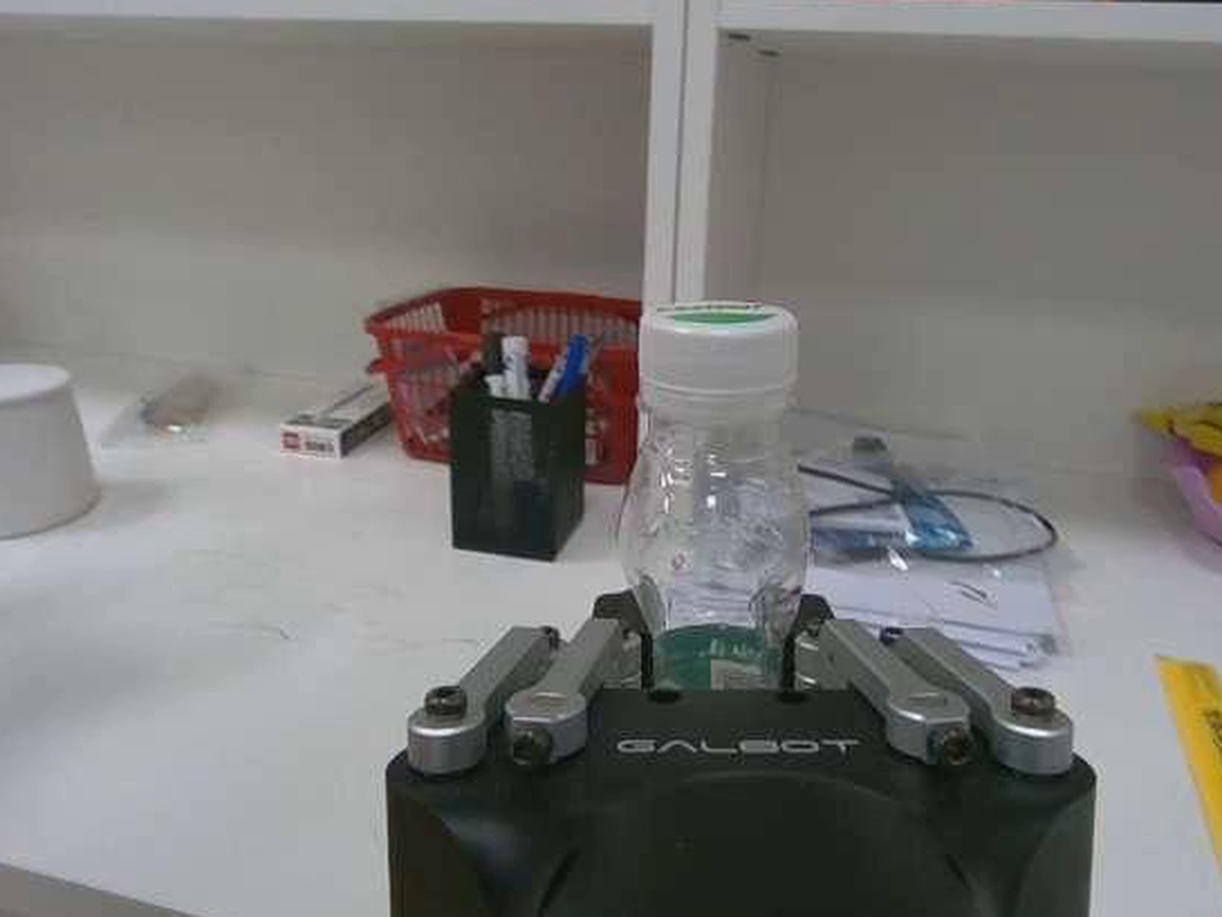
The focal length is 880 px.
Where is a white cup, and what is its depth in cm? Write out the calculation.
Position in the image: (14, 447)
Opposite edges: (28, 364), (28, 534)
Size in pixels = 534 - 364 = 170 px
Actual size ≈ 11.6 cm
Distance = focal length * actual size / size in pixels = 880 * 11.6 / 170 = 60.0 cm
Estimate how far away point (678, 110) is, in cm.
51.8
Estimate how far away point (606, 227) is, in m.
0.796
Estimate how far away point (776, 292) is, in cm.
78.1
